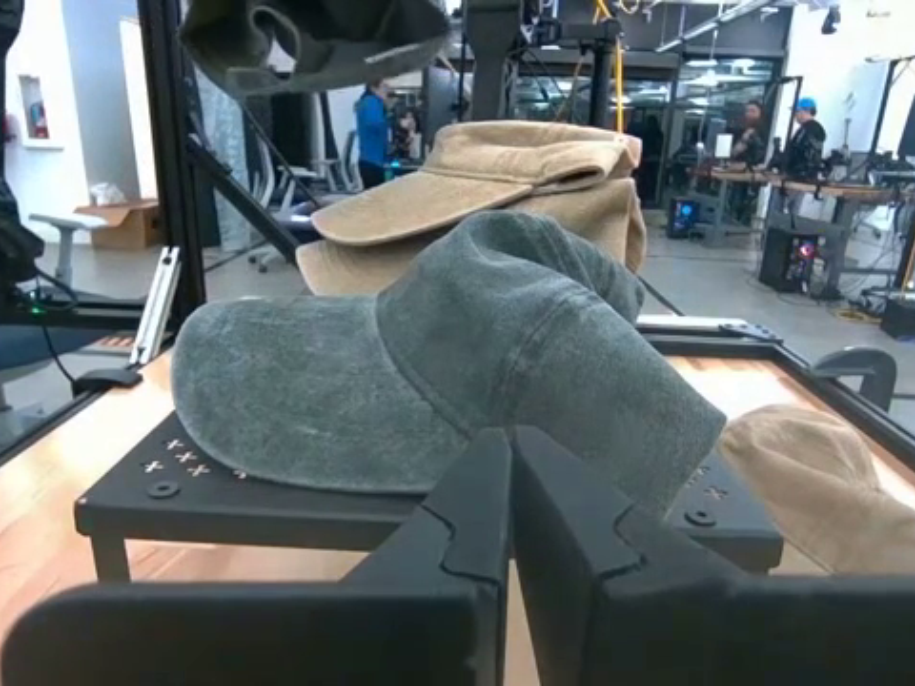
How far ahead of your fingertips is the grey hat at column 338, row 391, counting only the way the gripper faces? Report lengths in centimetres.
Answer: The grey hat at column 338, row 391: 9.8 cm.
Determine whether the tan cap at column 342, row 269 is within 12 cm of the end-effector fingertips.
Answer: no
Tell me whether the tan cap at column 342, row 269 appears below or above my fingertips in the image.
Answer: The tan cap at column 342, row 269 appears above the fingertips in the image.
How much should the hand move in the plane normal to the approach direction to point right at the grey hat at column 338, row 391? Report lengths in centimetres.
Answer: Move 5.1 cm to the left and 3.3 cm down.
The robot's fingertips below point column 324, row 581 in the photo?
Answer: No.
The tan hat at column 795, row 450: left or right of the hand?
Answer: Easy: right.
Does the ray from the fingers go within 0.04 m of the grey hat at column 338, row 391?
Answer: no
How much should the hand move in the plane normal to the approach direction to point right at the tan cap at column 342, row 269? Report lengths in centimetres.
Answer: Aligning the claw with the tan cap at column 342, row 269 in the gripper's own frame takes 7.7 cm to the left and 2.9 cm down.
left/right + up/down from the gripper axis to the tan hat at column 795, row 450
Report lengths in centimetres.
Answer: The alignment correction needed for the tan hat at column 795, row 450 in the tool frame is 20.9 cm to the right and 14.6 cm down.
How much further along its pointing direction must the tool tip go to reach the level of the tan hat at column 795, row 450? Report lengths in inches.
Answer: 9.9 in ahead.
